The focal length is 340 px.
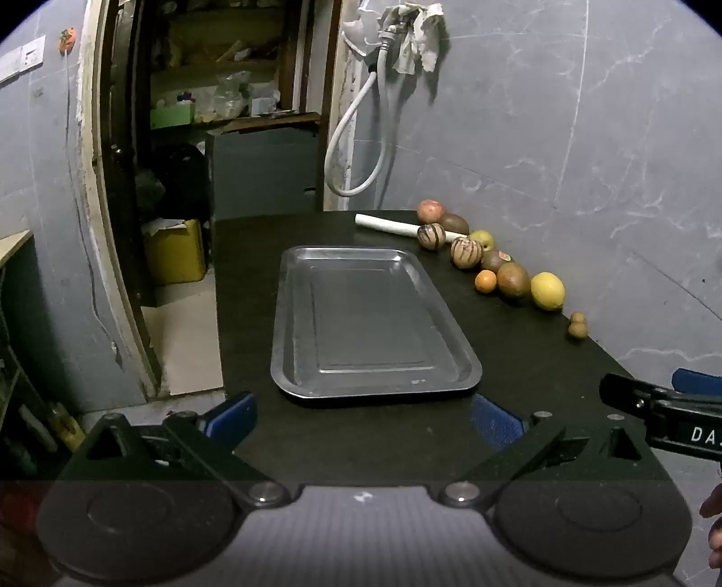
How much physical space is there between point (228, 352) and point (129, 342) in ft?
2.92

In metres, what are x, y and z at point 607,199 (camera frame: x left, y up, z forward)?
(-0.340, 0.160, 0.364)

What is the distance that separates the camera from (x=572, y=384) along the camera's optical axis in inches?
13.27

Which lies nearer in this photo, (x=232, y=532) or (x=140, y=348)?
(x=232, y=532)

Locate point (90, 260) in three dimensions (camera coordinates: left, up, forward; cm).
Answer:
(80.9, 15.3, 72.5)

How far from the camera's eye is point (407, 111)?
30.11 inches

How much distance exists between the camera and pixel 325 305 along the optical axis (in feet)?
1.37

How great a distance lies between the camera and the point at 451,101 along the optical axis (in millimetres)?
608

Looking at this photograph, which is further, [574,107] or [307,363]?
[574,107]

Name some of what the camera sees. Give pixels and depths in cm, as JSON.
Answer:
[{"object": "white hose", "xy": [382, 135], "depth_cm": 83.4}, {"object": "red apple", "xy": [430, 210], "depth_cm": 67.7}, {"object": "brown fruit", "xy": [513, 282], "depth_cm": 45.1}, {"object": "empty steel tray", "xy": [375, 321], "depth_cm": 40.0}, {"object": "yellow lemon", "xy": [547, 291], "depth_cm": 44.0}, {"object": "white roll", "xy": [388, 224], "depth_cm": 62.7}]

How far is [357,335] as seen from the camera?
1.229 feet

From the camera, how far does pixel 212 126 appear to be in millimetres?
1656

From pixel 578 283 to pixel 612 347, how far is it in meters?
0.11

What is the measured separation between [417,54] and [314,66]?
1.14 meters

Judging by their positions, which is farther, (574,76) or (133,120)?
(133,120)

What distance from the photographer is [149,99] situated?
4.402 ft

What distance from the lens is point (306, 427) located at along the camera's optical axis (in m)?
0.26

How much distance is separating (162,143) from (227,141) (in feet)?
3.18
